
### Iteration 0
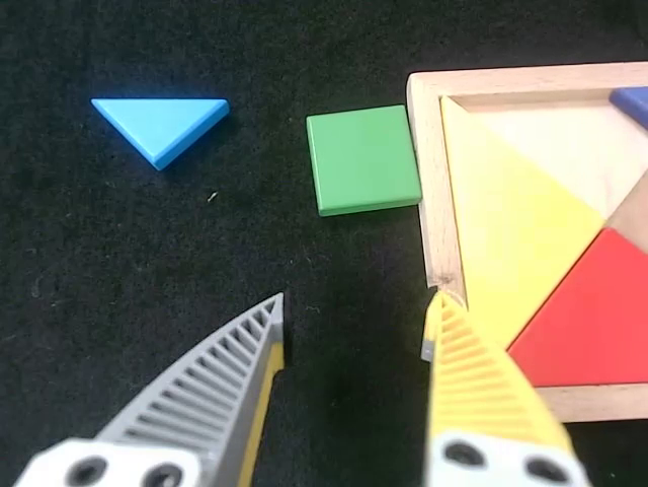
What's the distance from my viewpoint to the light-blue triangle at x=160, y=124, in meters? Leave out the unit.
0.159

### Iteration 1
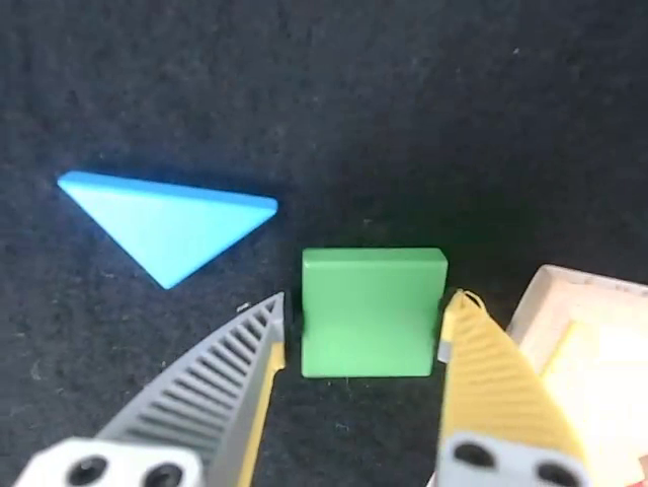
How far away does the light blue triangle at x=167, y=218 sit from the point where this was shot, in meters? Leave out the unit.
0.100

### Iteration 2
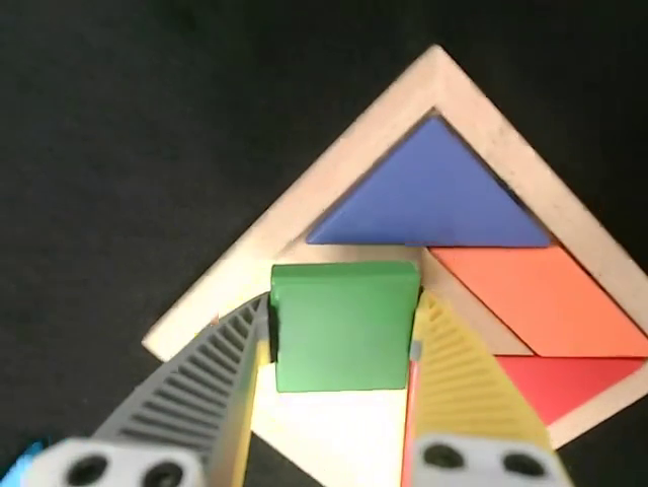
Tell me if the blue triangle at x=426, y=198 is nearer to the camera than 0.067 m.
No
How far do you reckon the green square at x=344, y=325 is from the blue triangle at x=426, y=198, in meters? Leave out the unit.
0.039
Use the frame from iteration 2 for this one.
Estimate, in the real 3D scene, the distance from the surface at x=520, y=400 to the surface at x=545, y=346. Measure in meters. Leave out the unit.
0.055
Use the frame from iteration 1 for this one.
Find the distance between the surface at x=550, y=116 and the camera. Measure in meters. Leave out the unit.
0.098

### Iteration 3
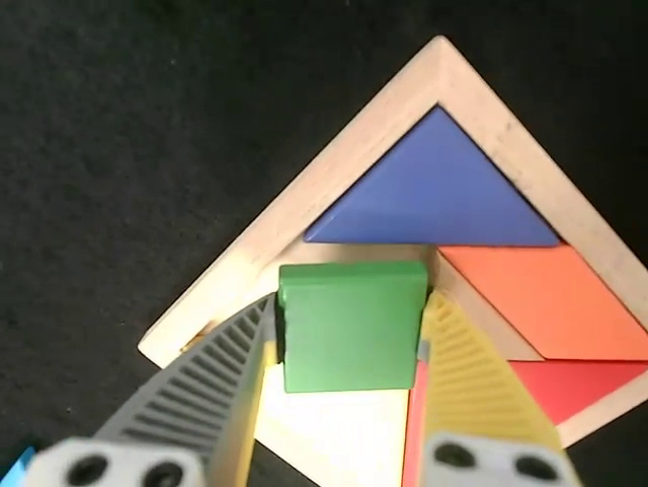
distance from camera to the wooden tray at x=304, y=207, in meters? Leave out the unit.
0.120
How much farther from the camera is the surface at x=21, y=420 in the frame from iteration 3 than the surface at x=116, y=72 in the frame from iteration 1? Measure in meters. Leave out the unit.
0.064
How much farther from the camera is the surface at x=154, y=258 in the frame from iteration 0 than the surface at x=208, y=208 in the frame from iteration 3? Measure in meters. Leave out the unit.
0.031
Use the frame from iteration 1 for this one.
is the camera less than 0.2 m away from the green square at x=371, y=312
Yes
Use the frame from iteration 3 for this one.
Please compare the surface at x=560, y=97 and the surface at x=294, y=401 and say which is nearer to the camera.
surface at x=560, y=97
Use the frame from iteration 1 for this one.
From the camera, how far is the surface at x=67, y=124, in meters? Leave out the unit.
0.098
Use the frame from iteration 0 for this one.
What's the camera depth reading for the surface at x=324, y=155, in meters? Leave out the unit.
0.156
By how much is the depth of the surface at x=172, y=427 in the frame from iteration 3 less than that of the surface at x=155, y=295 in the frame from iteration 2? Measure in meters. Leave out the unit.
0.061
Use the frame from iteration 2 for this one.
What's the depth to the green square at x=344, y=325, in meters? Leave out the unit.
0.116
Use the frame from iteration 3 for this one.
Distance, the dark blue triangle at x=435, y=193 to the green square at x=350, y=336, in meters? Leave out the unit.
0.042
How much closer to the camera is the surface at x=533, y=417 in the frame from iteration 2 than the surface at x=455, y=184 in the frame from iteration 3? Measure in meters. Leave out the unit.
0.030
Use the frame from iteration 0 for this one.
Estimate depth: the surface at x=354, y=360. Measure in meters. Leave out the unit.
0.148
